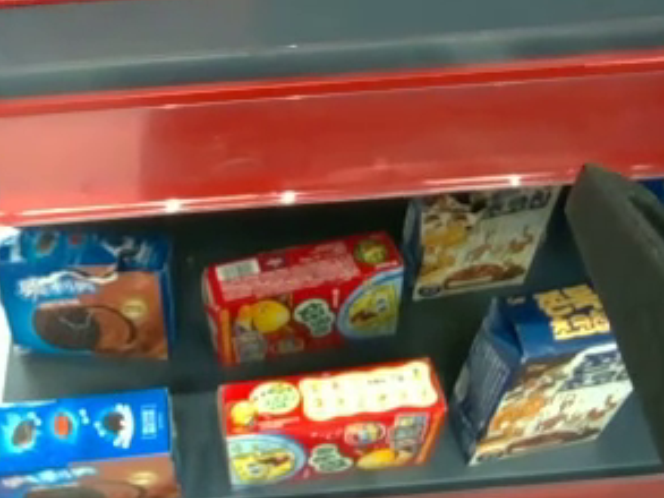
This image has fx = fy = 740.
Depth of the spot at (x=633, y=460) from the viewer, in centimeters? Tell me briefly. Maybe 55.1cm.
For the spot at (x=574, y=12) and the spot at (x=191, y=100), which is farther from the camera? Answer in a sentence. That's the spot at (x=574, y=12).
Give an estimate of the distance between the spot at (x=633, y=460) and the spot at (x=14, y=415). I need it in centimeters. Tell me briefly. About 42.0cm, straight-line.
Please tell me the depth of the spot at (x=32, y=433) as seen from the camera. I need it in centimeters. Tell me briefly. Estimated at 43.8cm.
What is the distance between the camera and the spot at (x=411, y=381), in centimeters? Answer in a sentence. The spot at (x=411, y=381) sits about 48.7cm away.
Pick the farther one: the spot at (x=14, y=415) or the spot at (x=322, y=46). Tell me briefly. The spot at (x=14, y=415), by depth.
